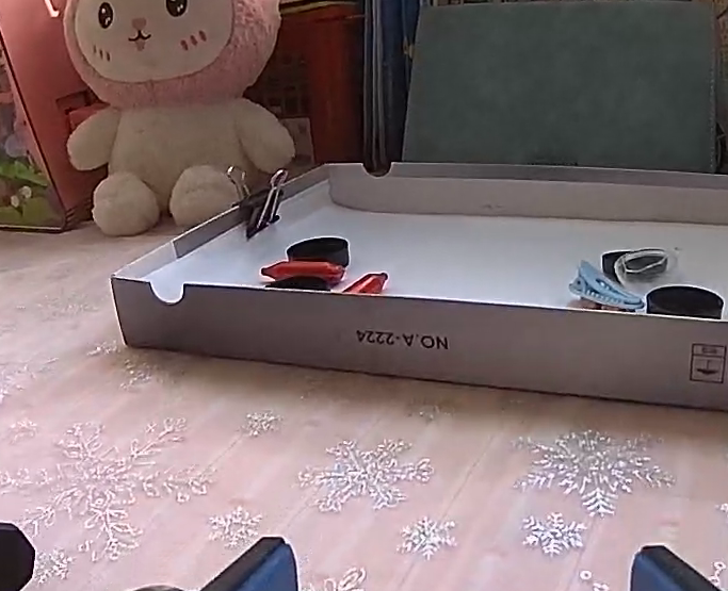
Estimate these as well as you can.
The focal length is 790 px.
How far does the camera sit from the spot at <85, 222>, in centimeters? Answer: 61.4 centimeters.
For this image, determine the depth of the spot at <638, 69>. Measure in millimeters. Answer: 494 millimeters.
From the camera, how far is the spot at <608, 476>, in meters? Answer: 0.236 meters.
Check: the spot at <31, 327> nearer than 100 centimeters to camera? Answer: Yes.
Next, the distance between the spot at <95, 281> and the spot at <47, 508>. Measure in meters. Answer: 0.229 meters.
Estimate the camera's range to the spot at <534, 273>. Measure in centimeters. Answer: 39.7 centimeters.
